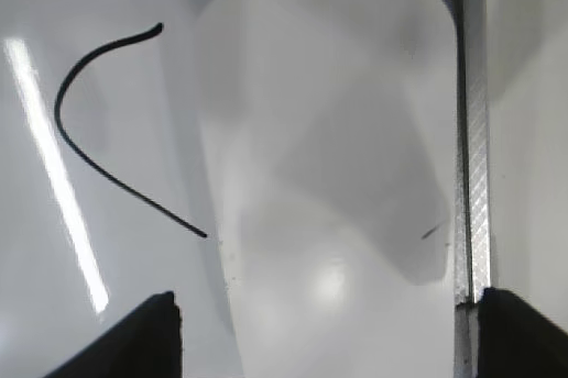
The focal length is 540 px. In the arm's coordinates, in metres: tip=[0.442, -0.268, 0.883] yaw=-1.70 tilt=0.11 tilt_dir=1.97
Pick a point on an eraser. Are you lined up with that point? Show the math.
Eraser: at (329, 189)
Where the gripper would land: (331, 276)
Gap right in the picture ≈ -0.001 m
Gap up in the picture ≈ 0.024 m
Picture right, in the arm's axes = (cos(yaw), sin(yaw)) = (cos(-1.70), sin(-1.70)) = (-0.129, -0.992)
Picture up, in the arm's axes = (-sin(yaw), cos(yaw)) = (0.992, -0.129)
Move = gap right × picture right + gap up × picture up = -0.001 × (-0.129, -0.992) + 0.024 × (0.992, -0.129) = (0.024, -0.002) m
Goal = tip + move = (0.442, -0.268) + (0.024, -0.002) = (0.466, -0.270) m
Distance to move = √(0.024² + (-0.002)²) = 0.024 m
Lined up (within 0.02 m)? 0.024 ≥ 0.02, so no
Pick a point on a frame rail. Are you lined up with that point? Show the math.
Frame rail: at (474, 189)
Where the gripper would land: (331, 276)
Gap right in the picture ≈ 0.041 m
Gap up in the picture ≈ 0.011 m
Picture right, in the arm's axes = (cos(yaw), sin(yaw)) = (cos(-1.70), sin(-1.70)) = (-0.129, -0.992)
Picture up, in the arm's axes = (-sin(yaw), cos(yaw)) = (0.992, -0.129)
Move = gap right × picture right + gap up × picture up = 0.041 × (-0.129, -0.992) + 0.011 × (0.992, -0.129) = (0.006, -0.042) m
Goal = tip + move = (0.442, -0.268) + (0.006, -0.042) = (0.448, -0.310) m
Distance to move = √(0.006² + (-0.042)²) = 0.042 m
Lined up (within 0.02 m)? 0.042 ≥ 0.02, so no
